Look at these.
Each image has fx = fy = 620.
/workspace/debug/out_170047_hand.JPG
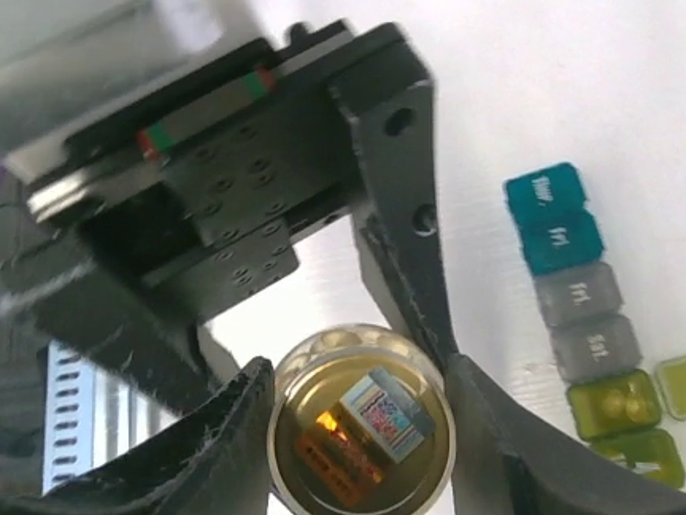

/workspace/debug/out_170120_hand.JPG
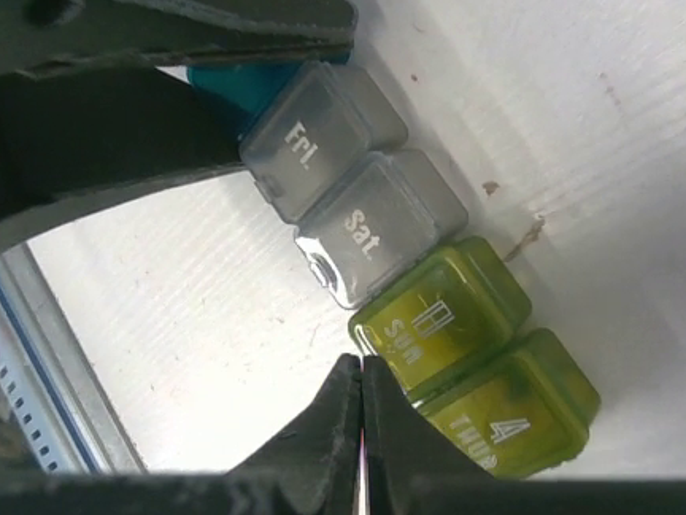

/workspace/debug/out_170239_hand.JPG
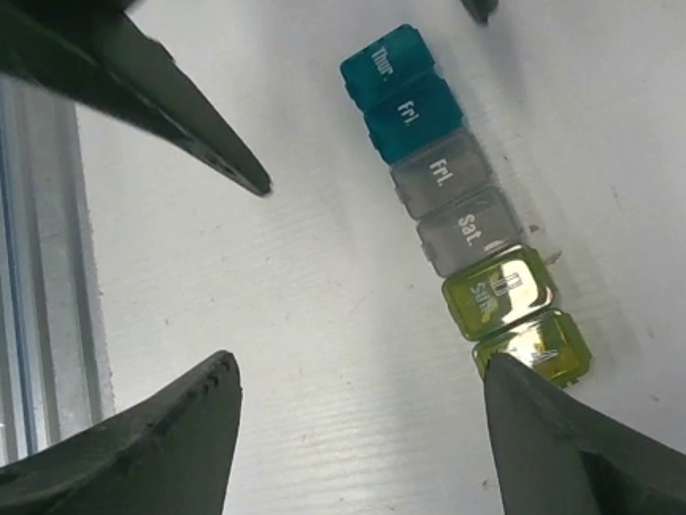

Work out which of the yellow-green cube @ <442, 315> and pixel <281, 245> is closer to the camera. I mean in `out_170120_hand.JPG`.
the yellow-green cube @ <442, 315>
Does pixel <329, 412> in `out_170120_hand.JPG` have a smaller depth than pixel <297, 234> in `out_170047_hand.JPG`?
yes
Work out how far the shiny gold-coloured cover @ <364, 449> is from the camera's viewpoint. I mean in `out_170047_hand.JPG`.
12.6cm
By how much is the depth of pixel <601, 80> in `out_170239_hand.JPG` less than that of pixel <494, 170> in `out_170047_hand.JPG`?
9.4cm
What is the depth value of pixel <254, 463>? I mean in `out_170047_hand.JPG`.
10.9cm
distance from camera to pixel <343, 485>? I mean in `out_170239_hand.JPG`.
27.8cm
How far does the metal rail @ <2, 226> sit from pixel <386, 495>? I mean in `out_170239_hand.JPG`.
28.0cm
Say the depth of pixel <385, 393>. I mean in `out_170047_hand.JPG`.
12.7cm
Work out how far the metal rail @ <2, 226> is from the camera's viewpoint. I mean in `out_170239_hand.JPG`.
38.2cm
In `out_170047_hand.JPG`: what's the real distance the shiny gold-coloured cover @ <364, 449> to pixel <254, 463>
2.6cm
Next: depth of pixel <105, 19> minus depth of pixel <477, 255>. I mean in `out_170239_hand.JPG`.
-6.1cm
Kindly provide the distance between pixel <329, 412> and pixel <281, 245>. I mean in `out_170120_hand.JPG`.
11.3cm
